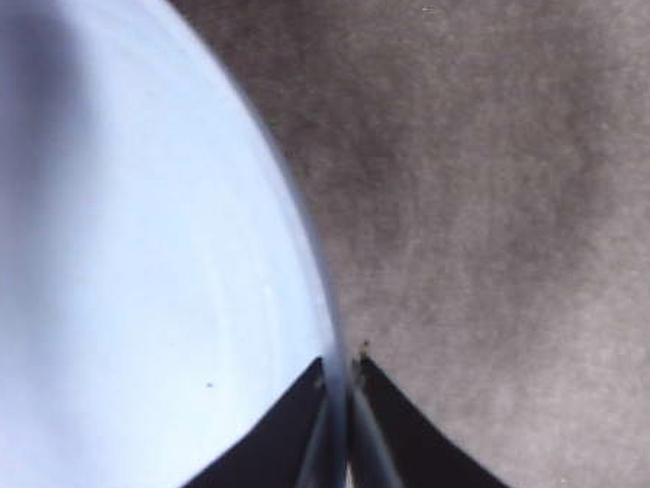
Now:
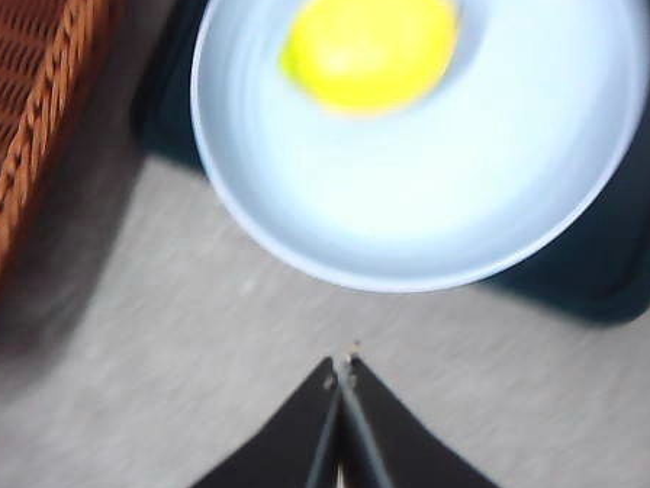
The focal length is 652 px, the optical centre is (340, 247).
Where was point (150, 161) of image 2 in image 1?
out of view
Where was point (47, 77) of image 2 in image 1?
out of view
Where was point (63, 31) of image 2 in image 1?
out of view
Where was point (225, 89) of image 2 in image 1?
out of view
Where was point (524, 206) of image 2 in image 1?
out of view
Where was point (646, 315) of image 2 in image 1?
out of view
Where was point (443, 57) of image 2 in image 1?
out of view
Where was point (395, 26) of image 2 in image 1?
out of view
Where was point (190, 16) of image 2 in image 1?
out of view
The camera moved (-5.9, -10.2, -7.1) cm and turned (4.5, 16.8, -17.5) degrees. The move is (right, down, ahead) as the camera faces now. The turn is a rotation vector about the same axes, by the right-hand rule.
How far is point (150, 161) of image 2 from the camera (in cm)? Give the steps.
Same point in image 1: out of view, so can't triangulate
Estimated depth ≈ 33.4 cm
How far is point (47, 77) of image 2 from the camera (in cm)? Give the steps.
Same point in image 1: out of view, so can't triangulate
Estimated depth ≈ 28.3 cm
